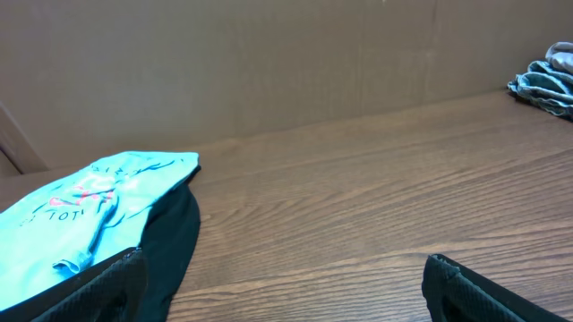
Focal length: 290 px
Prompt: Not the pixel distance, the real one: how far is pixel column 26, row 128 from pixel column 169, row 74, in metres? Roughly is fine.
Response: They're about 0.30 metres apart.

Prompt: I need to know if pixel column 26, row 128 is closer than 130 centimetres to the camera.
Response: yes

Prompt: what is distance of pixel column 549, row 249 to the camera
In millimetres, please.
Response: Approximately 280 millimetres.

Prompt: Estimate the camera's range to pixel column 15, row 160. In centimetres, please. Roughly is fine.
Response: 59 centimetres, roughly.

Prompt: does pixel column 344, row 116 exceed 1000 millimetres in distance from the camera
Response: no

